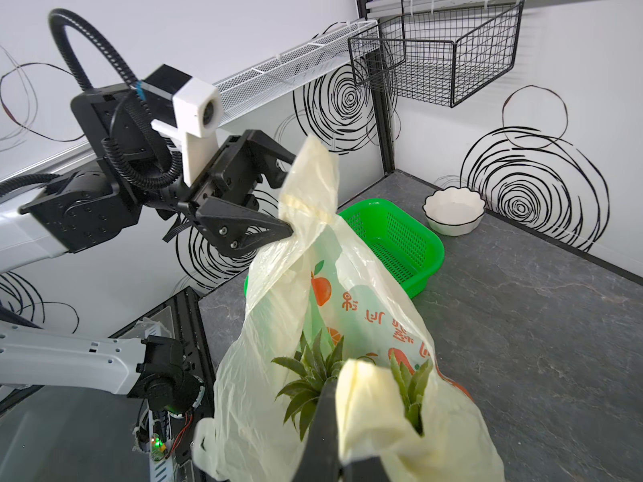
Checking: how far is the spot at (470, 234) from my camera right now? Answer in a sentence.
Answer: From the viewpoint of this photo, the spot at (470, 234) is 24.1 in away.
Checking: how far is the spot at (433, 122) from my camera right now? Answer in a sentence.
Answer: From the viewpoint of this photo, the spot at (433, 122) is 28.0 in away.
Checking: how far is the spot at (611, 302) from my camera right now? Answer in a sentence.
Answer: From the viewpoint of this photo, the spot at (611, 302) is 16.6 in away.
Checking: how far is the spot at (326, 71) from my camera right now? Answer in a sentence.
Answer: From the viewpoint of this photo, the spot at (326, 71) is 23.6 in away.
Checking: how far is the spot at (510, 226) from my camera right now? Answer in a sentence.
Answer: From the viewpoint of this photo, the spot at (510, 226) is 23.3 in away.
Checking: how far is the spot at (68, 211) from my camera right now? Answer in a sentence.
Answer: From the viewpoint of this photo, the spot at (68, 211) is 10.7 in away.
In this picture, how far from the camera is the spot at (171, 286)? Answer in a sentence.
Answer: In this image, the depth of the spot at (171, 286) is roughly 30.2 in.
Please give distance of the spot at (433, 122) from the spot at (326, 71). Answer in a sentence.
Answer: distance from the spot at (433, 122) to the spot at (326, 71) is roughly 12.6 in
